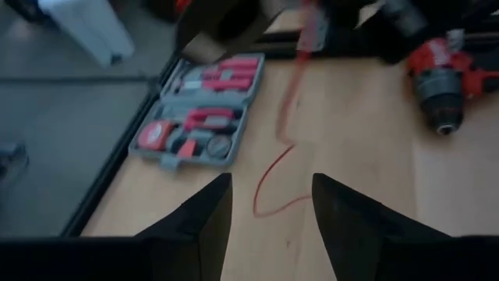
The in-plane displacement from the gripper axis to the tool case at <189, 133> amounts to 11.9 centimeters left and 8.1 centimeters down.
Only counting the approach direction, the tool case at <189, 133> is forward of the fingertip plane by 32.8 centimeters.
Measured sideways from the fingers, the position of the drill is 25.3 centimeters right.
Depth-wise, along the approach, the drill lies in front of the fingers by 24.1 centimeters.
